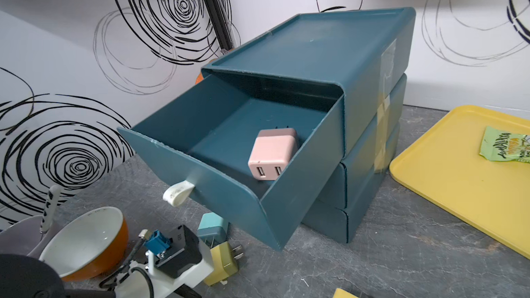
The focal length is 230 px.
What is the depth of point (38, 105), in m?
0.500
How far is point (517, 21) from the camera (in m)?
0.403
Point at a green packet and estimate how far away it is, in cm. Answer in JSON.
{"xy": [506, 146], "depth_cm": 39.4}
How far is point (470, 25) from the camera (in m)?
0.440
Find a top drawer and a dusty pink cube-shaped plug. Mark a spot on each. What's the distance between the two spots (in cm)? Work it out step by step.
Top drawer: pixel (349, 48), depth ~ 23.1 cm
Dusty pink cube-shaped plug: pixel (276, 142), depth ~ 21.9 cm
Difference in the image plane ~ 11.6 cm
Depth difference = 23.1 - 21.9 = 1.2 cm
Straight-line distance = sqrt(difference in the image plane**2 + depth difference**2) = sqrt(11.6**2 + 1.2**2) = 11.7 cm
